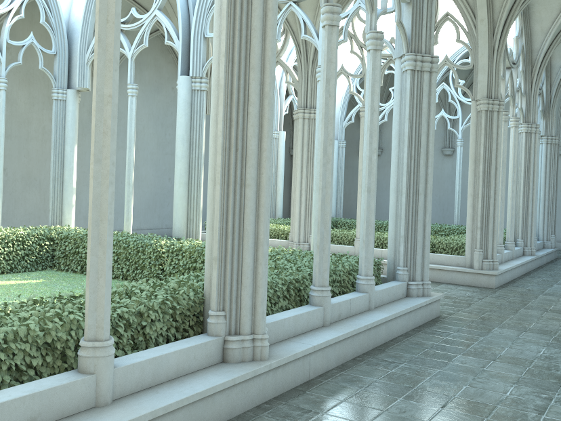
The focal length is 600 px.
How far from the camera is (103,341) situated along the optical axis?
4162 mm

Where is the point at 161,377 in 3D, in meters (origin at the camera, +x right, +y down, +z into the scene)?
(-0.93, 1.30, 4.68)

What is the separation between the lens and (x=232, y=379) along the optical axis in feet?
16.1

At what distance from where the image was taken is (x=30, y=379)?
4274mm

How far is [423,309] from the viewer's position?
903 centimetres

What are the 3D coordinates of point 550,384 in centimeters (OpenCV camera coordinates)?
(279, 179, 633)

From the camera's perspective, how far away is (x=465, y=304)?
10830mm

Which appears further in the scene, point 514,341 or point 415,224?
point 415,224

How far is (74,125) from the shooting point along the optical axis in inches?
541

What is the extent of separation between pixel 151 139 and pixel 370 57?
50.5 feet

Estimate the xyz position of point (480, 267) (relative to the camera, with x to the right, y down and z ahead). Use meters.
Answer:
(4.34, 1.23, 13.16)

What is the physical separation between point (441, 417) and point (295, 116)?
1147 cm

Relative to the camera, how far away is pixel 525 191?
1706cm

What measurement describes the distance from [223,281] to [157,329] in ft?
2.30

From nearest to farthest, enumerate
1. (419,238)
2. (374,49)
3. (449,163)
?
(374,49)
(419,238)
(449,163)

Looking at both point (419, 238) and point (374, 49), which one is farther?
point (419, 238)

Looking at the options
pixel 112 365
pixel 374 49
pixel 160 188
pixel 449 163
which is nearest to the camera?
pixel 112 365

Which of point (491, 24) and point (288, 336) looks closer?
point (288, 336)

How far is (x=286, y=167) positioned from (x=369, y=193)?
2240 centimetres

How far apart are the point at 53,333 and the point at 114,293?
1.37 metres

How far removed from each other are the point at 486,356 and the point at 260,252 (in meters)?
3.52

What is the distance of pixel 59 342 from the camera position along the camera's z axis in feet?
14.4

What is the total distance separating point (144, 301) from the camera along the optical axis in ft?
17.1
